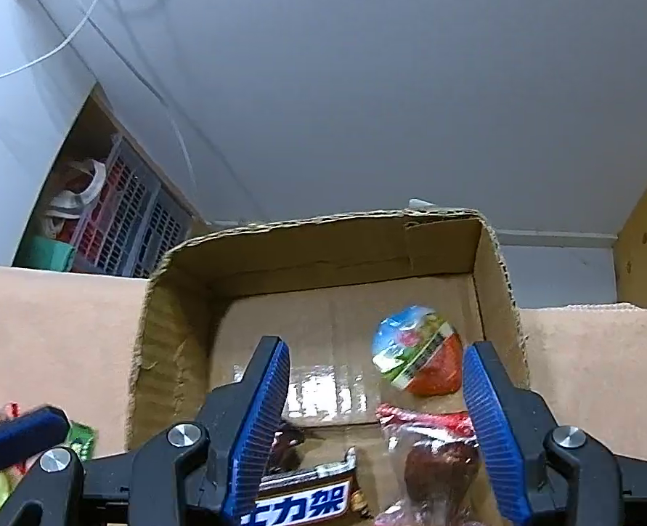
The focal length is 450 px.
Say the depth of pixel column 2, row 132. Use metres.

~0.494m

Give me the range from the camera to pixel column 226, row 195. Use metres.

~0.959m

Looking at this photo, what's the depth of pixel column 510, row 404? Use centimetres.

~8.6cm

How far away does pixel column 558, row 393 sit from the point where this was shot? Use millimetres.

~202mm

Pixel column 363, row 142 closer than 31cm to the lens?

No

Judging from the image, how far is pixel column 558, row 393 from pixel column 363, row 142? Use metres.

~0.587m

